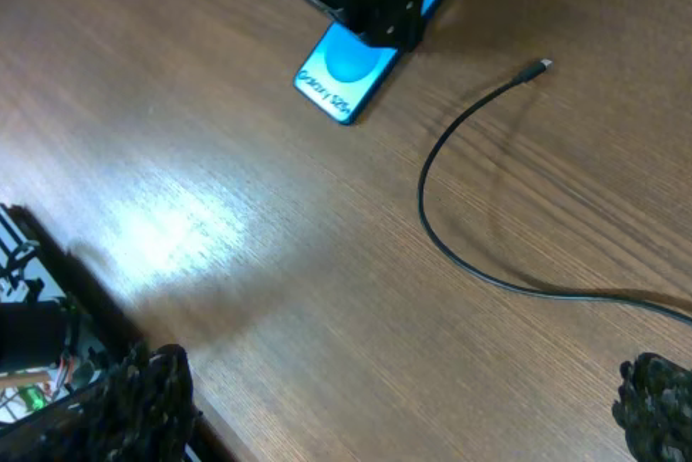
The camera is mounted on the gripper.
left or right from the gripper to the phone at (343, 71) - Left.
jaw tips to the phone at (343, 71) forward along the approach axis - 33.1 centimetres.
